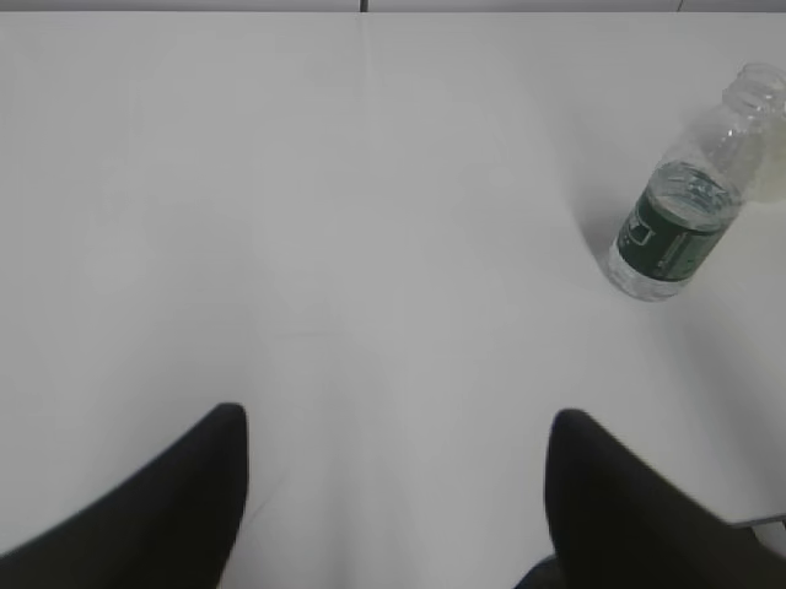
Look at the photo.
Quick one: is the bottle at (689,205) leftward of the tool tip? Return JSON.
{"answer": false}
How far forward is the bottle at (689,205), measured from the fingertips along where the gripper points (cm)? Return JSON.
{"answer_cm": 26.6}
